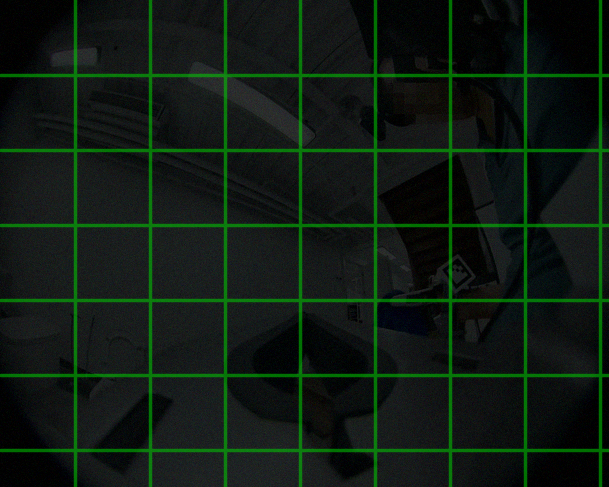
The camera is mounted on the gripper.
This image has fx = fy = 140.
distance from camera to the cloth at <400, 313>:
28 cm.
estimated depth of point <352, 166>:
174 cm.
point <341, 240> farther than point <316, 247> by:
65 cm.
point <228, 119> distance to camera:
115 cm.
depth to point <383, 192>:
181 cm.
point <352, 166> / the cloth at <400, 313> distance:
194 cm.
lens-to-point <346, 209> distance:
254 cm.
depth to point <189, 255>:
137 cm.
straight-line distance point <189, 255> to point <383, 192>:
258 cm.
